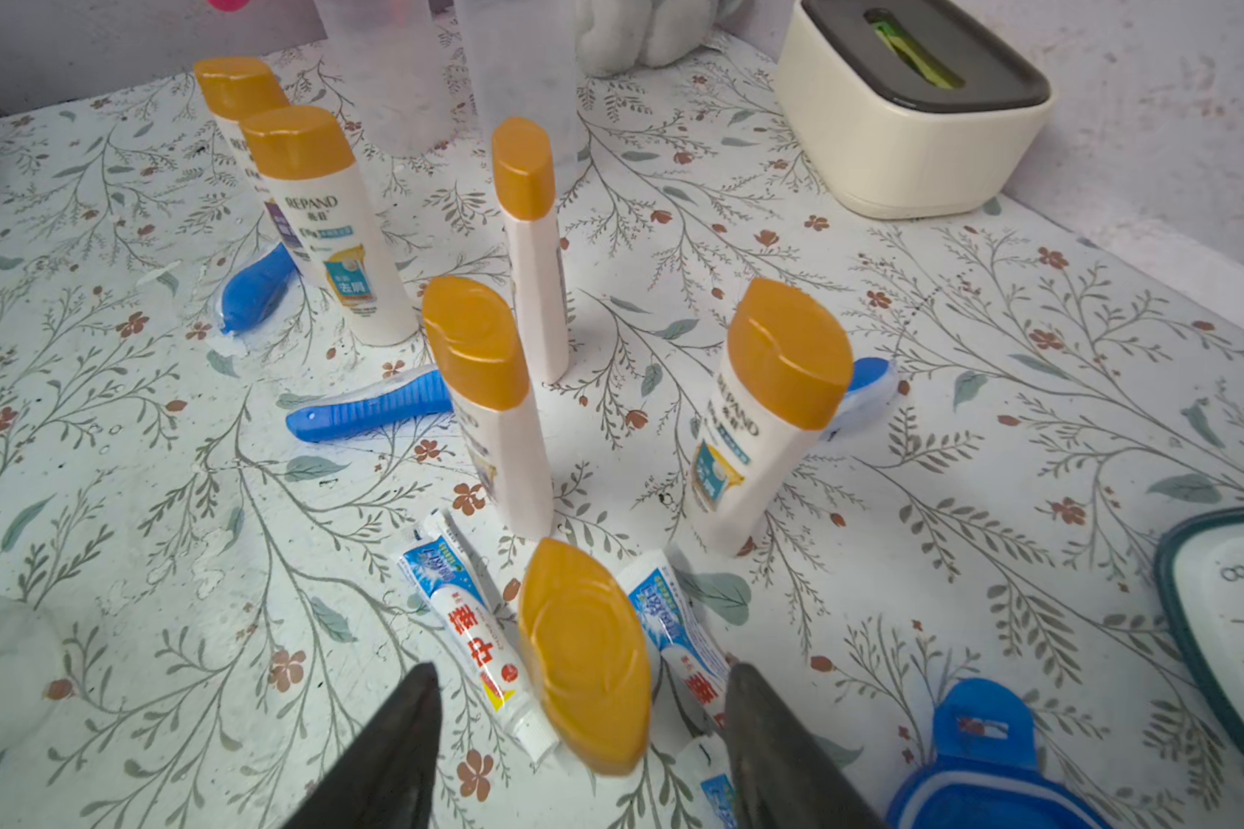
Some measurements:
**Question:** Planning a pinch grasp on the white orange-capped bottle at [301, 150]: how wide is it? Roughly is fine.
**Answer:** The physical width of the white orange-capped bottle at [301, 150] comes out to 4 cm.

